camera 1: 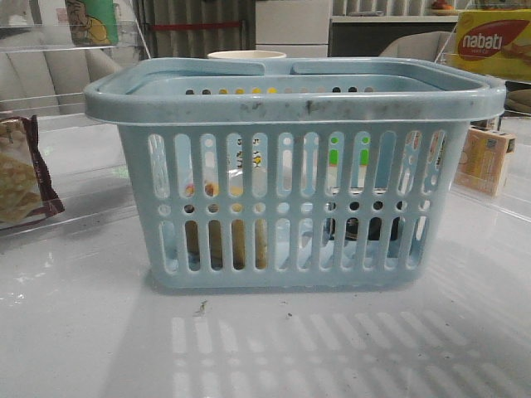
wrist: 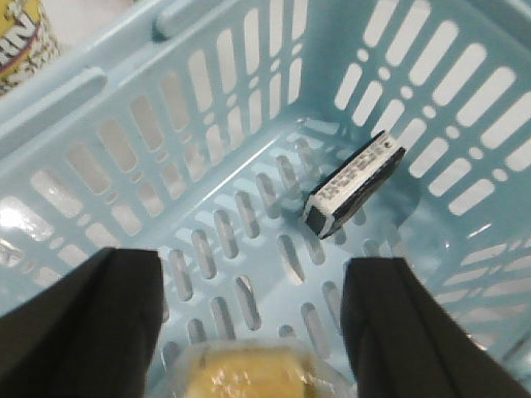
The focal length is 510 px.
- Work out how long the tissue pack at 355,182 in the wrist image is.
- 0.084m
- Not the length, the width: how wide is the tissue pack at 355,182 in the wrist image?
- 0.030m
